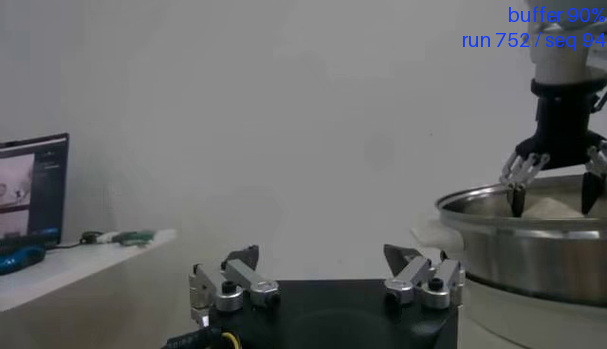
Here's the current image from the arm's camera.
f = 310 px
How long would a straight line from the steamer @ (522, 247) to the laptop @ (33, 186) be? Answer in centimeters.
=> ~89.2 centimetres.
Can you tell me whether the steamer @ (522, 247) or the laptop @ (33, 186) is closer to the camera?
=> The steamer.
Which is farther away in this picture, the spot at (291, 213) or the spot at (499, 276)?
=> The spot at (291, 213).
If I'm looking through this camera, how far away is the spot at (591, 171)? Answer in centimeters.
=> ~39.5 centimetres.
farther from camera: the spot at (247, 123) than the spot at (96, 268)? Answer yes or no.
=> Yes.
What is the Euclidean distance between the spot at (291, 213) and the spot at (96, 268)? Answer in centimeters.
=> ~38.9 centimetres.
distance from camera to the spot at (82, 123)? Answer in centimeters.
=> ~78.5 centimetres.
